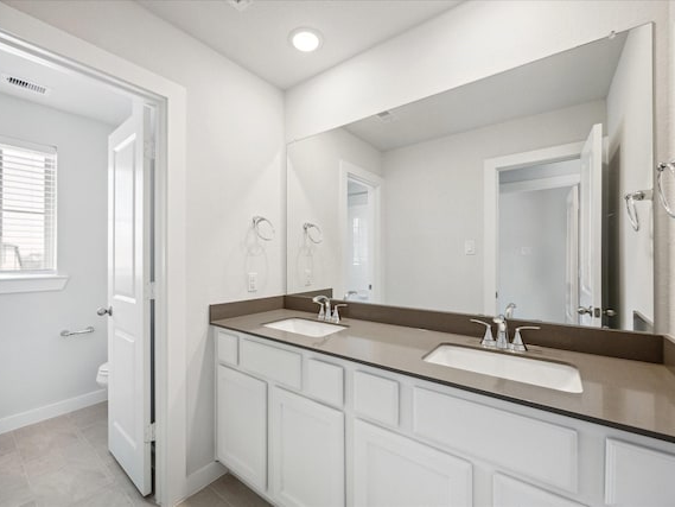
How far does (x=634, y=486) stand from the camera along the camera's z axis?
30.1 inches

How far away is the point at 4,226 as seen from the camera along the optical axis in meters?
2.32

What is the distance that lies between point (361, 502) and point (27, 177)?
3168 mm

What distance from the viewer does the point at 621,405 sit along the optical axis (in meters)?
0.85

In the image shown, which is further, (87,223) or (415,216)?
(87,223)

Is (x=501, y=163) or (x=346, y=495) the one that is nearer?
(x=346, y=495)

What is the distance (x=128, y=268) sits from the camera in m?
1.78

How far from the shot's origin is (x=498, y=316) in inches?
57.3

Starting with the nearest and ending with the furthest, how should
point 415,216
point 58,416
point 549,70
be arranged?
point 549,70, point 415,216, point 58,416

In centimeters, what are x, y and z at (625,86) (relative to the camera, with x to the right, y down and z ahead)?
(107, -62, 125)

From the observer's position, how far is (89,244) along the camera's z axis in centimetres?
268

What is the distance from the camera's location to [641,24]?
1.20 meters

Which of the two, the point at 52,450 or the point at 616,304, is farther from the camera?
the point at 52,450

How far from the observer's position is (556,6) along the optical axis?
135 centimetres

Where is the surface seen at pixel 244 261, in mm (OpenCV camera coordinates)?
(-593, 53, 2034)

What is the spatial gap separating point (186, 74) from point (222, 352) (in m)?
1.54

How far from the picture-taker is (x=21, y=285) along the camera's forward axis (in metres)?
2.28

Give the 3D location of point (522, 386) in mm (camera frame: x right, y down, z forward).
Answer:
(535, 387, 966)

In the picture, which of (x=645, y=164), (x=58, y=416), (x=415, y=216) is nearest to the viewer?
(x=645, y=164)

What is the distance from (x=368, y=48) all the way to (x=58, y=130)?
254 cm

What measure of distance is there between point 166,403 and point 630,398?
1.85m

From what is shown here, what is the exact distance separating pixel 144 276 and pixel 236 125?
3.43 ft

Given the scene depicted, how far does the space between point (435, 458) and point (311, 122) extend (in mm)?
1969
